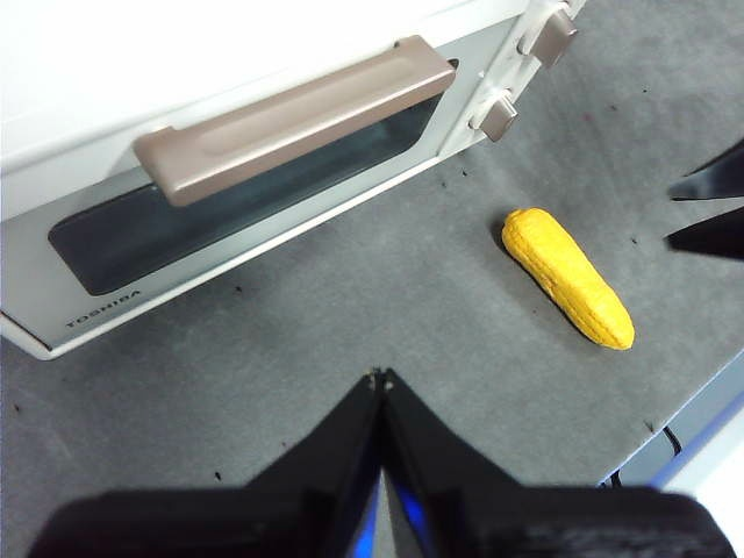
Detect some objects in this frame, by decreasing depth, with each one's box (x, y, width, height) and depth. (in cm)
- yellow toy banana: [502, 208, 133, 142]; 41.3 cm
- white toaster oven: [1, 0, 583, 359]; 18.7 cm

